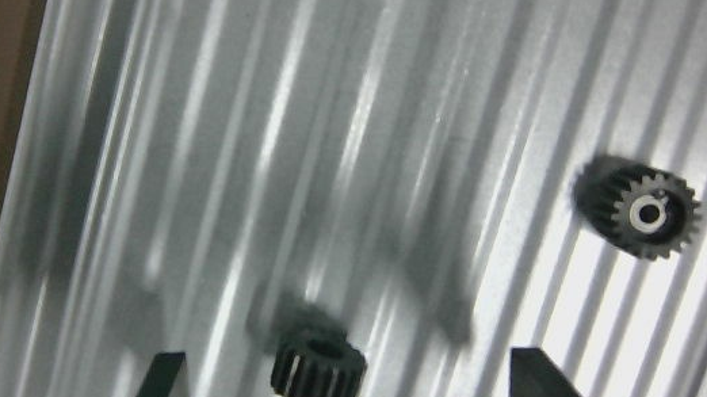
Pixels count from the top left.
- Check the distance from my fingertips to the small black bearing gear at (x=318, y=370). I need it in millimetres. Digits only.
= 20
